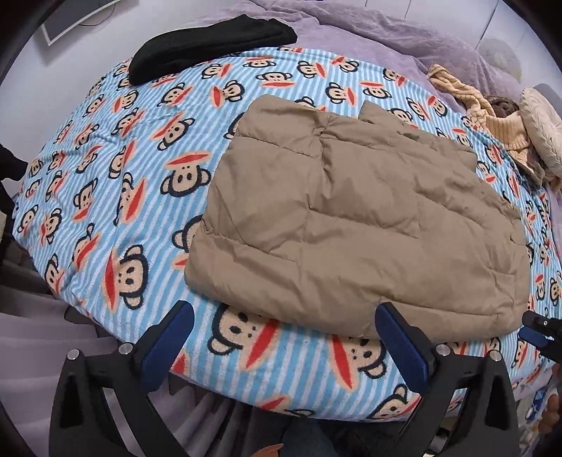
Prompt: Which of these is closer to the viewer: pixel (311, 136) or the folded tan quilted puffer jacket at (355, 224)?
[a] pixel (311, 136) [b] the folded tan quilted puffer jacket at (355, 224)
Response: b

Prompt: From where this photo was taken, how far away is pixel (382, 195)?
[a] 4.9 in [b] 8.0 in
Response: b

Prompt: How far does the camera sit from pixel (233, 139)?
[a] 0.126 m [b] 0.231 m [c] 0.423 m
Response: b

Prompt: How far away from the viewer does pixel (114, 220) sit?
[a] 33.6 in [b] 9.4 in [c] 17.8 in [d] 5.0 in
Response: b

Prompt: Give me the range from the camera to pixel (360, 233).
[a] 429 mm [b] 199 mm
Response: b

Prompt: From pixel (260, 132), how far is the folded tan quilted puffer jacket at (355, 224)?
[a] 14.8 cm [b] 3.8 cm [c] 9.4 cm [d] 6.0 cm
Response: a

